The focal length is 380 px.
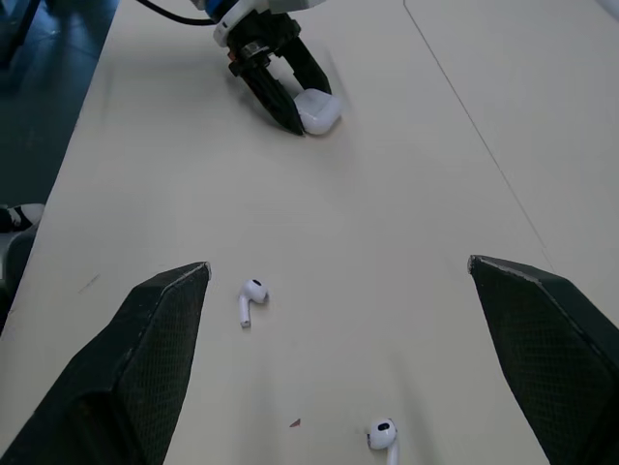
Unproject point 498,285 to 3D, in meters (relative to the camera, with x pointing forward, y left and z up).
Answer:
(0.089, -0.044, -0.012)

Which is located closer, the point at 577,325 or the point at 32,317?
the point at 577,325

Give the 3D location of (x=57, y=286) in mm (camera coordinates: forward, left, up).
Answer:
(248, 170, -34)

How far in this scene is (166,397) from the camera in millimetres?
72

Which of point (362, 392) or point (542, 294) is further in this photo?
point (362, 392)

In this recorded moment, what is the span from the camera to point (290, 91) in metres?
0.383

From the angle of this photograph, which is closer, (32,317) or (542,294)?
(542,294)

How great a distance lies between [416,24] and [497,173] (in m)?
0.262

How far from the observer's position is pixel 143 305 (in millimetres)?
70

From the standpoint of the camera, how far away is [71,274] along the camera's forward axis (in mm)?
253

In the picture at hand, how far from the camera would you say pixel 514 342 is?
3.20 inches

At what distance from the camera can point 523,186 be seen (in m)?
0.345

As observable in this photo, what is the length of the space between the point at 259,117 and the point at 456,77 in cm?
23.8

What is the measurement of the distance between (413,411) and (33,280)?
26.1 cm

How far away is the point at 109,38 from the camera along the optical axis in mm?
400

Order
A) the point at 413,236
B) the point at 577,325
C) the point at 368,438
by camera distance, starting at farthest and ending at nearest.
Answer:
the point at 413,236, the point at 368,438, the point at 577,325

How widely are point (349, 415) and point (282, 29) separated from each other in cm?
29.8

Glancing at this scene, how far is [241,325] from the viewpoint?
240mm

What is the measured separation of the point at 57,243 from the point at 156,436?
252mm

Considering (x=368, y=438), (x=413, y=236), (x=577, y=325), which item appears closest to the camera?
(x=577, y=325)

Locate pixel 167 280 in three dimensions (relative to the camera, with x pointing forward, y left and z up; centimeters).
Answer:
(8.1, 3.1, -1.0)

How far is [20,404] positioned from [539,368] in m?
0.256

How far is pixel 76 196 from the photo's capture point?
0.290 metres
